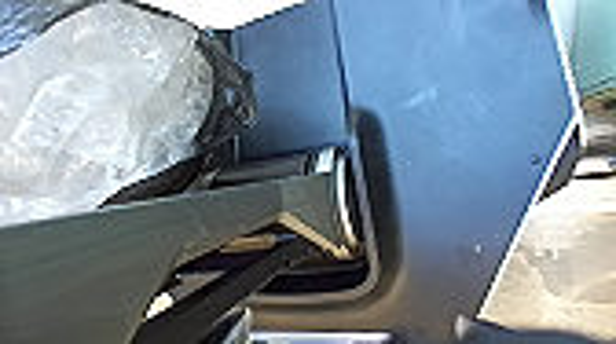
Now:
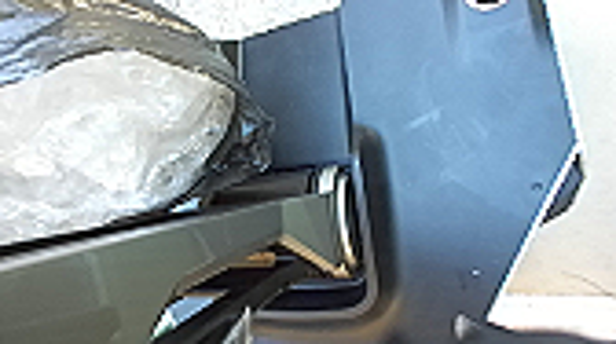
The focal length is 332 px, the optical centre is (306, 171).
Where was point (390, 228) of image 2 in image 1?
[391, 208]
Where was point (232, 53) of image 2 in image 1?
[226, 41]
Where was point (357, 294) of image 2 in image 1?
[358, 276]
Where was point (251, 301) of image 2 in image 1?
[252, 279]
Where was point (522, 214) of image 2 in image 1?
[521, 187]
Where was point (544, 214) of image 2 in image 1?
[544, 186]
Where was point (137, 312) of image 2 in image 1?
[134, 283]
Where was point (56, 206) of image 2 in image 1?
[51, 193]
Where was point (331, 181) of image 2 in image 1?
[329, 162]
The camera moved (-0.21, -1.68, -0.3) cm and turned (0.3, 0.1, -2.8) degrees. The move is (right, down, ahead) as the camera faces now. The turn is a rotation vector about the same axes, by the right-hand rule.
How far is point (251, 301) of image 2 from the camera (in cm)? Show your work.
Match in image 1: (252, 279)
Lens distortion: small
With the camera's turn undone = (252, 279) rotated by (-0.3, -0.1, 2.8) degrees = (246, 278)
Parallax in y = 278 - 301 = -23 px
Pixels from centre = 278 - 171 = 107 px
Depth = (focal length * move down - pixels from centre * move ahead) / parallax = (332 * (-1.68) - 107 * (-0.3)) / (-23) = (-557.76 - (-32.1)) / (-23) = -525.66 / (-23) = 22.9 cm
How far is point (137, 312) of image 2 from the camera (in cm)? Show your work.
Match in image 1: (134, 283)
Lens distortion: small
With the camera's turn undone = (134, 283) rotated by (-0.3, -0.1, 2.8) degrees = (128, 276)
Parallax in y = 276 - 312 = -36 px
Pixels from centre = 276 - 171 = 105 px
Depth = (focal length * move down - pixels from centre * move ahead) / parallax = (332 * (-1.68) - 105 * (-0.3)) / (-36) = (-557.76 - (-31.5)) / (-36) = -526.26 / (-36) = 14.6 cm
